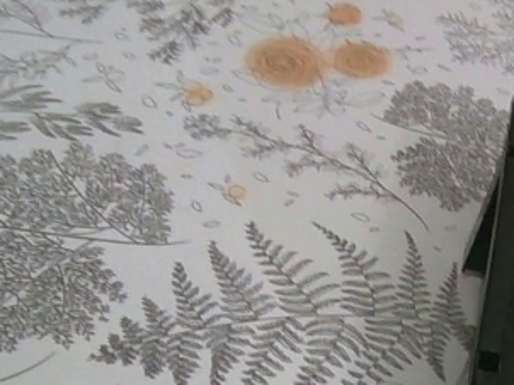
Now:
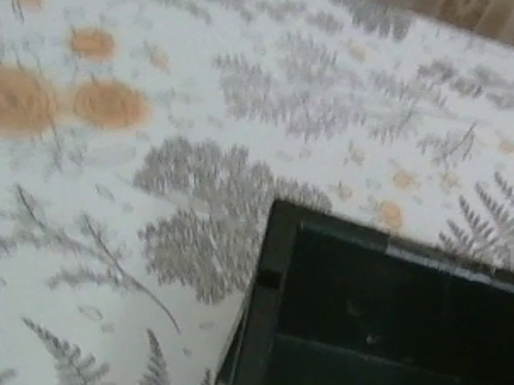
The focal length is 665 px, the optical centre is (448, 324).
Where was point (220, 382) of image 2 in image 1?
[467, 272]
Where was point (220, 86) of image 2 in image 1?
[445, 38]
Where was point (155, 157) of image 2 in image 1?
[399, 98]
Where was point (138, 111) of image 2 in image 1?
[383, 63]
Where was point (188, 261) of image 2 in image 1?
[431, 177]
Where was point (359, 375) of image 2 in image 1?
out of view
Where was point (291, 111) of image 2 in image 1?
[506, 54]
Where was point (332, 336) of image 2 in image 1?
out of view
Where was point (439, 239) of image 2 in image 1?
out of view
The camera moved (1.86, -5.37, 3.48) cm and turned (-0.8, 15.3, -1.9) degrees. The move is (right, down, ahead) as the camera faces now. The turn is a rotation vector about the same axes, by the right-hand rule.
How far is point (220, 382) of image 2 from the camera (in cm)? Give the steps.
Match in image 1: (467, 272)
Lens distortion: small
With the camera's turn undone = (467, 272) rotated by (0.8, -15.3, 1.9) degrees = (288, 259)
Shift in y = 259 − 382 = -123 px
Pixels from centre = 259 − 324 = -65 px
Depth = (focal length × move down − pixels from centre × move ahead) ÷ shift = (665 × (-5.37) − (-65) × 3.48) ÷ (-123) = (-3571.05 − (-226.2)) ÷ (-123) = -3344.85 ÷ (-123) = 27.2 cm
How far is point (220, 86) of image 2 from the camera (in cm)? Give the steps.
Match in image 1: (445, 38)
Lens distortion: small
With the camera's turn undone = (445, 38) rotated by (0.8, -15.3, 1.9) degrees = (273, 13)
Shift in y = 13 − 86 = -73 px
Pixels from centre = 13 − 324 = -311 px
Depth = (focal length × move down − pixels from centre × move ahead) ÷ shift = (665 × (-5.37) − (-311) × 3.48) ÷ (-73) = (-3571.05 − (-1082.28)) ÷ (-73) = -2488.77 ÷ (-73) = 34.1 cm
